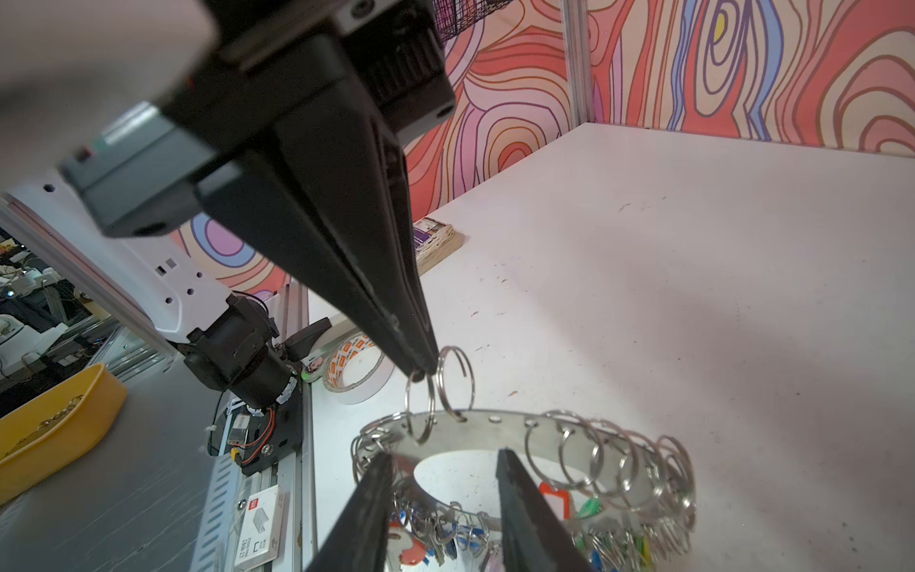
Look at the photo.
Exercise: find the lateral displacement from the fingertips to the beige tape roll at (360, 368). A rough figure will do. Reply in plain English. The sideways correction needed to align the end effector with the beige tape roll at (360, 368) is 0.11 meters left.
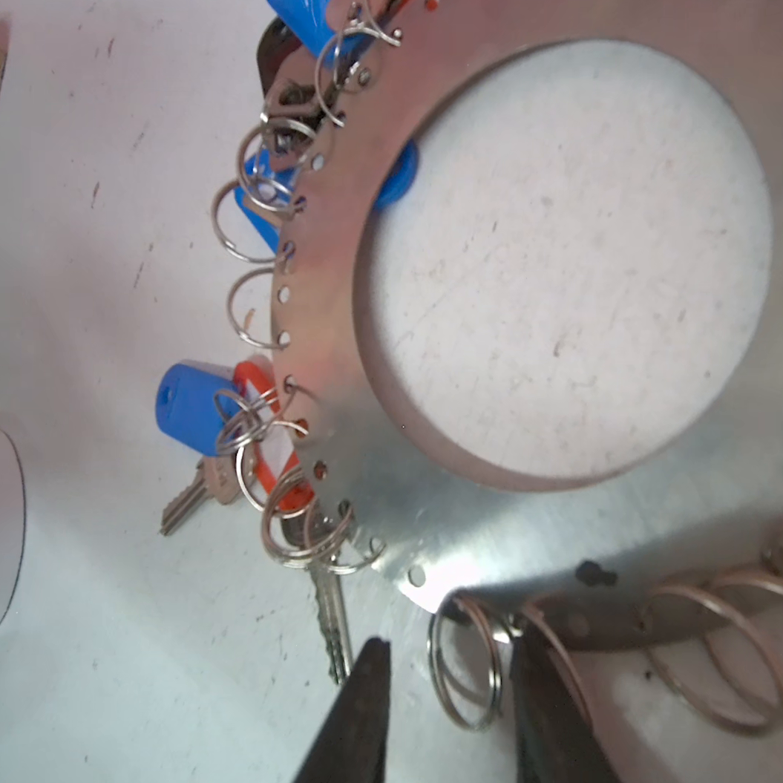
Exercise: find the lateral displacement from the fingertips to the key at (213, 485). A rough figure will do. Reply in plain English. The sideways correction needed to align the end effector with the key at (213, 485) is 0.07 meters left.
